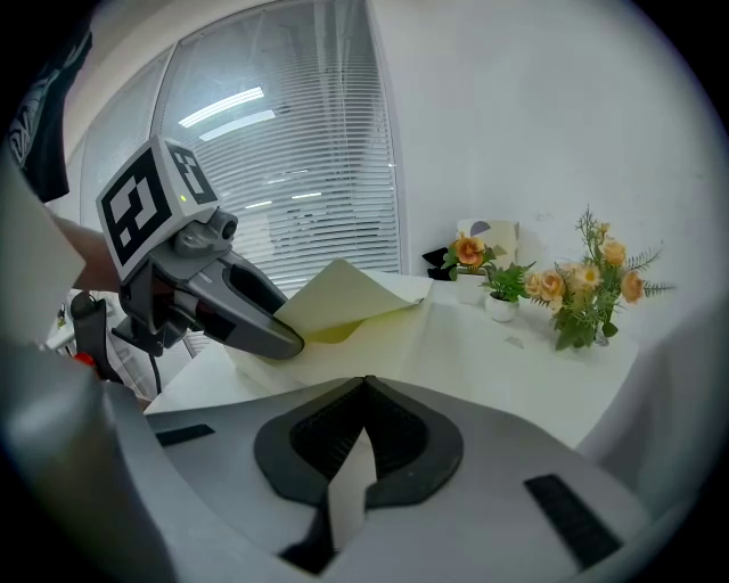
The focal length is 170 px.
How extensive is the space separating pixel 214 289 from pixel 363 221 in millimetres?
553

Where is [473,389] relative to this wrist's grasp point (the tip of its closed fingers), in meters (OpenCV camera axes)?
(0.120, 0.052, 0.044)

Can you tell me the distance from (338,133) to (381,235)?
40.2 cm

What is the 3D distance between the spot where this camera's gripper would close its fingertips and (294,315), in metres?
0.067

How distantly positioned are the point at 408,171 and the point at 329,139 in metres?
0.298

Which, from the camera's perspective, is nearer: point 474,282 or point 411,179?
point 474,282

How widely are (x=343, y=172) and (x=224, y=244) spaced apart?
54.0cm

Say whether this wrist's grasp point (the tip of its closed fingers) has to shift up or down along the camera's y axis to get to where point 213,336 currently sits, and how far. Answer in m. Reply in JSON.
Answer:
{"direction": "up", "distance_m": 0.021}

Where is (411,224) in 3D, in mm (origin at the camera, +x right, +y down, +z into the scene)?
(156, -228, 560)

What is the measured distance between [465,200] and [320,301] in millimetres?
673

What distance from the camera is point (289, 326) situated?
14.0 cm

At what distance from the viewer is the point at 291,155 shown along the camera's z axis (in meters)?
0.477

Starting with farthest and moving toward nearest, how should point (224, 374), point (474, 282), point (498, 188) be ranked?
point (498, 188) > point (474, 282) > point (224, 374)

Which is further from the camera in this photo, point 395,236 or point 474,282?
point 395,236

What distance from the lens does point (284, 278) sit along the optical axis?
1.971 feet

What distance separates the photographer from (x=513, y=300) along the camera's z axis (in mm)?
232

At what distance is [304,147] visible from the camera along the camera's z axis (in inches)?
18.77

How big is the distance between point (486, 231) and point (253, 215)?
72.3 cm

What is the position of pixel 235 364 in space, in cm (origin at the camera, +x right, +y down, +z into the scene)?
(-19.6, 11.1, 20.9)

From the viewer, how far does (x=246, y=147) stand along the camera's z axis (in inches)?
16.94

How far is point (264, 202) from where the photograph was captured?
0.512m

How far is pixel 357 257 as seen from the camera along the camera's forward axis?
0.617 meters

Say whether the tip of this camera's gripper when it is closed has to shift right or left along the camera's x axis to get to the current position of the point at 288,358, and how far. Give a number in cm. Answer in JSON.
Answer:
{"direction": "left", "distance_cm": 5.9}

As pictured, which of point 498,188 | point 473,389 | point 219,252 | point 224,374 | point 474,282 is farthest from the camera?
point 498,188

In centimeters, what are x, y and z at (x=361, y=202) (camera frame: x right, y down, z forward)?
(-1.7, -31.1, 56.2)

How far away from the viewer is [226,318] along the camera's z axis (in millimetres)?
95

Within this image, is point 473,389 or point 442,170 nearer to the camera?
point 473,389
